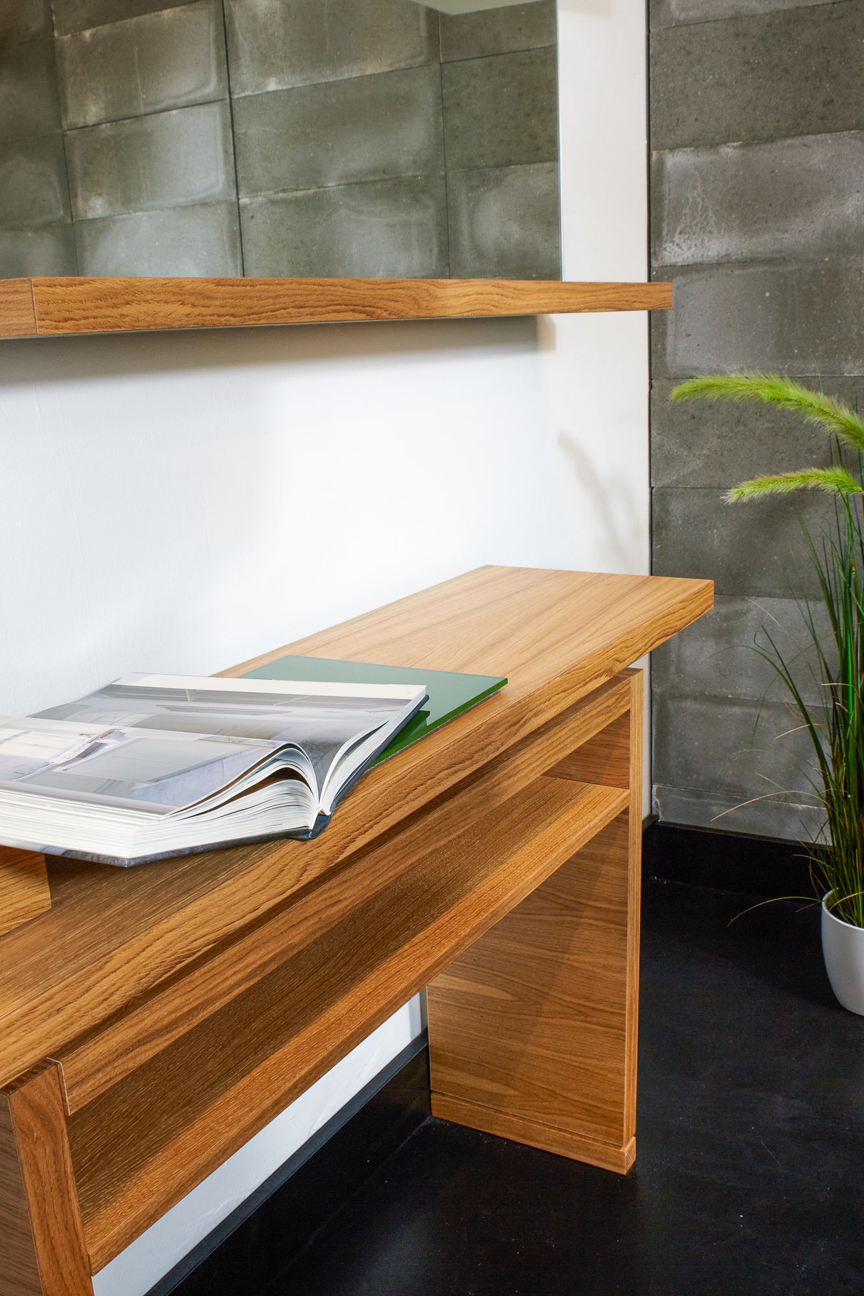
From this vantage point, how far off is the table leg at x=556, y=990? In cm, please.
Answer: Close to 217.9 cm.
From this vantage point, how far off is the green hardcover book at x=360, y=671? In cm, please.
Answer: Close to 159.8 cm.
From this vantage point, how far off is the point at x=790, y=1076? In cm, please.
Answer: Close to 242.5 cm.
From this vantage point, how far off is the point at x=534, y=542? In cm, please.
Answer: Close to 248.5 cm.
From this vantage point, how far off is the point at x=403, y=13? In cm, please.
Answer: Close to 188.1 cm.
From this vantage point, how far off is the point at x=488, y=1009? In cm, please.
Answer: Close to 225.0 cm.
